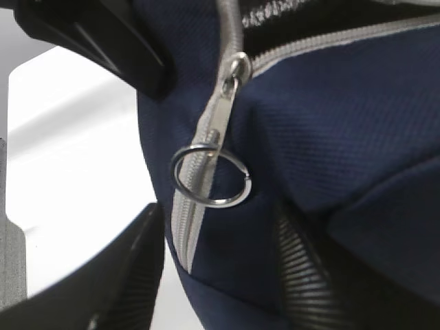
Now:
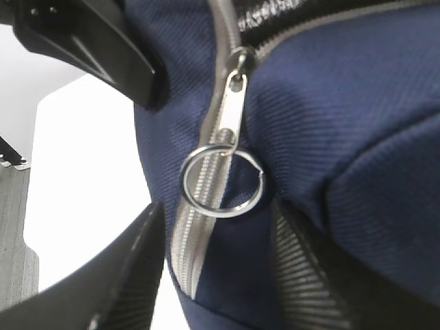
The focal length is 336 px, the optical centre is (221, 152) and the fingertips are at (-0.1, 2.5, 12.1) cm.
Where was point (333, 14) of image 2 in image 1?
[338, 31]
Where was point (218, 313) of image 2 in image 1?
[213, 287]
